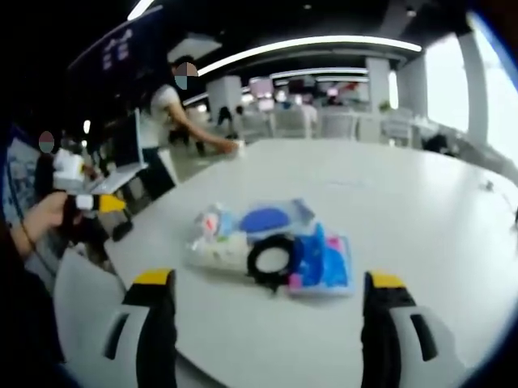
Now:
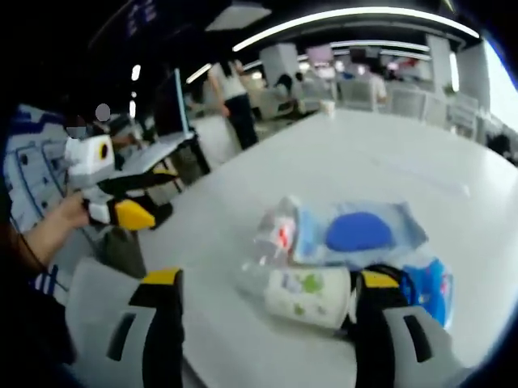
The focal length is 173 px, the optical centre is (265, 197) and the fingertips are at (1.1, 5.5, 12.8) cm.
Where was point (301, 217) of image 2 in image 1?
[223, 216]
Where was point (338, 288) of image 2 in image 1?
[238, 240]
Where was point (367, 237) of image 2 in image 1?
[269, 221]
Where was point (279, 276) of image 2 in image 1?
[204, 239]
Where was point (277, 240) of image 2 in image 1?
[205, 228]
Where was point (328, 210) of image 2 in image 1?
[243, 210]
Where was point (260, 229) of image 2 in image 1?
[194, 224]
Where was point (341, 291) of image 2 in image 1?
[240, 241]
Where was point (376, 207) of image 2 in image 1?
[279, 203]
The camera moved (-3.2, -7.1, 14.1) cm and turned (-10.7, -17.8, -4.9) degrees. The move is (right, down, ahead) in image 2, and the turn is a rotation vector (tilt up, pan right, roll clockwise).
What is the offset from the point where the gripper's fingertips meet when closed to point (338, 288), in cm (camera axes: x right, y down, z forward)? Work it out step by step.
Same point in image 1: (238, 240)
Lens distortion: too large to triangulate
Estimated depth: about 13.8 cm
Right of the camera: about 7.0 cm
Down from the camera: about 8.8 cm
Offset = (right, down, depth) - fingertips = (7.0, 8.8, 13.8) - (1.1, 5.5, 12.8) = (5.9, 3.3, 1.0) cm
Between the fingers? no
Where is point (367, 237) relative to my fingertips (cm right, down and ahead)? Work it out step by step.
Same point in image 1: (269, 221)
Lens distortion: too large to triangulate
Estimated depth: about 22.5 cm
Right of the camera: about 15.3 cm
Down from the camera: about 6.0 cm
Offset = (right, down, depth) - fingertips = (15.3, 6.0, 22.5) - (1.1, 5.5, 12.8) = (14.2, 0.5, 9.7) cm
Between the fingers? no
